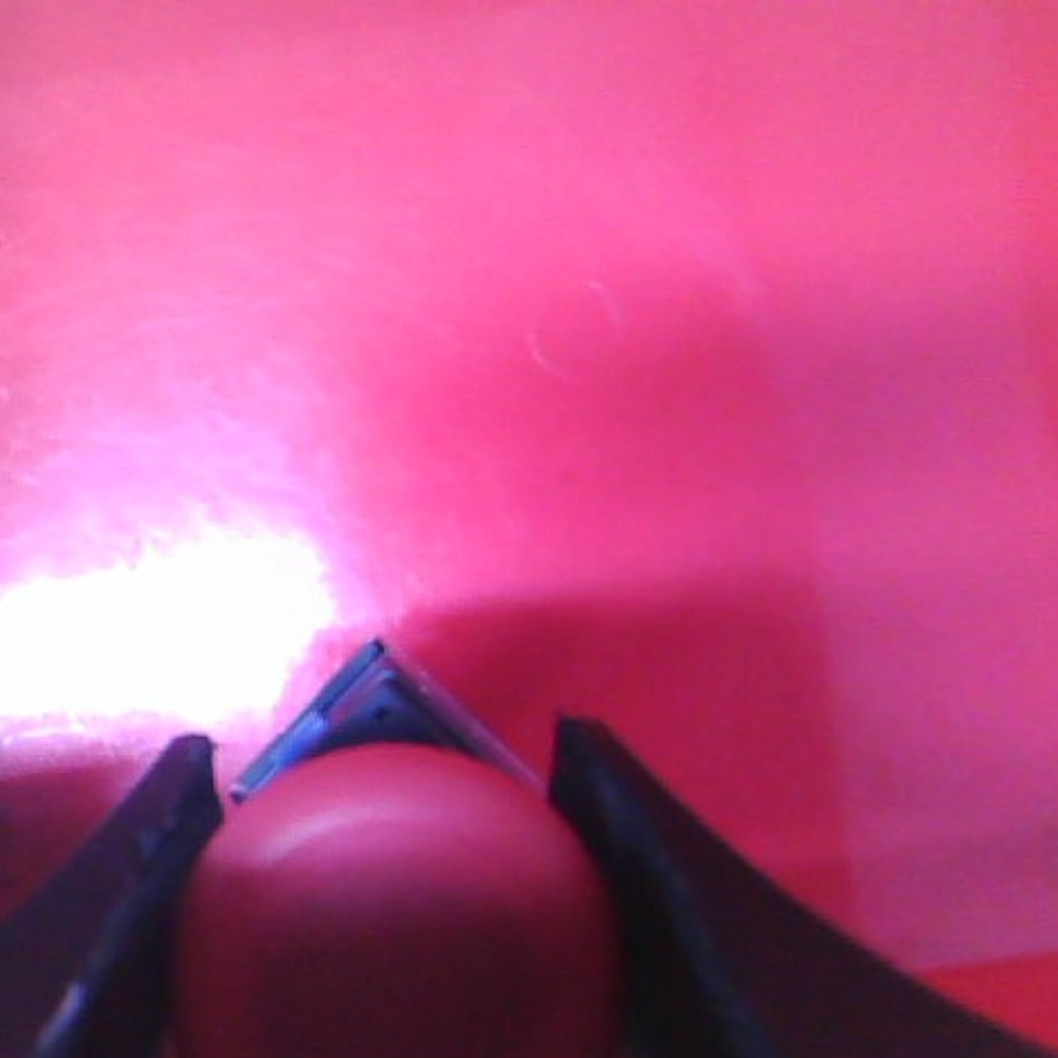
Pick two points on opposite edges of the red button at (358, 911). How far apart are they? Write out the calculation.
Real size ≈ 3.4 cm
Endpoints: (183, 911), (607, 911)
Size in the image = 607 - 183 = 424 px
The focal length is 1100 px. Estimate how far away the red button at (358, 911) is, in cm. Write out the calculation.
Depth = focal length * real size / size in the image = 1100 * 3.4 / 424 = 8.8 cm
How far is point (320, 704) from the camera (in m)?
0.133
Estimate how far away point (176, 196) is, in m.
0.189
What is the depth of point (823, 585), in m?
0.183
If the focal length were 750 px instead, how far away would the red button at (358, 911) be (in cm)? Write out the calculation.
Depth = focal length * real size / size in the image = 750 * 3.4 / 424 = 6.0 cm
